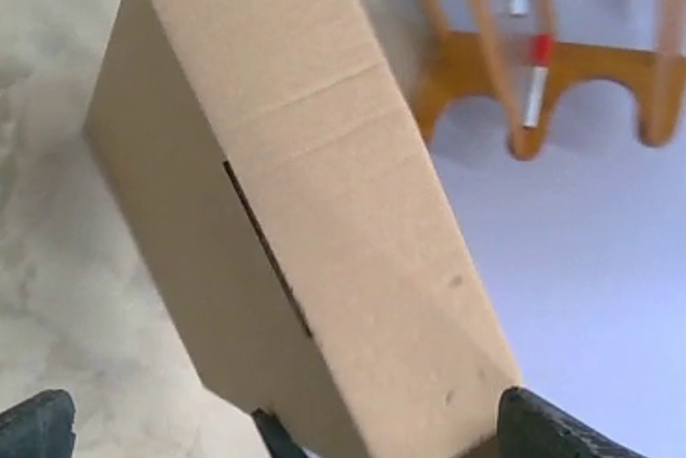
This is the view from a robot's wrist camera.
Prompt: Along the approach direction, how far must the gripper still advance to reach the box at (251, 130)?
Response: 9.7 cm

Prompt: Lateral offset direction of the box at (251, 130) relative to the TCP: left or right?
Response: left

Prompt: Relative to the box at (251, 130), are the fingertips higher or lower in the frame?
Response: lower

